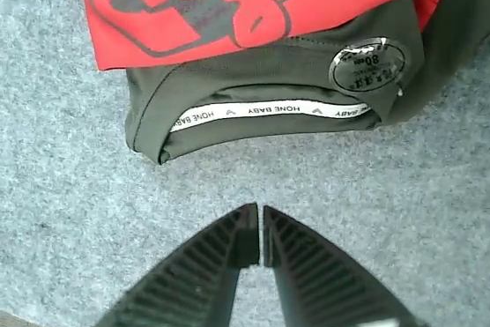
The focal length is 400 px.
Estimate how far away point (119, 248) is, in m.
0.261
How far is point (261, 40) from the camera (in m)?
0.172
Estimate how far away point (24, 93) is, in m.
0.246
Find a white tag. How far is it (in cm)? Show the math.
Position in the image: (196, 115)
Opposite edges: (179, 118), (365, 104)
Apparent span = sqrt((365 - 179)**2 + (118 - 104)**2) = 187 px
Real span ~ 9.5 cm
Distance from the camera = focal length * real span / apparent span = 400 * 9.5 / 187 = 20.3 cm
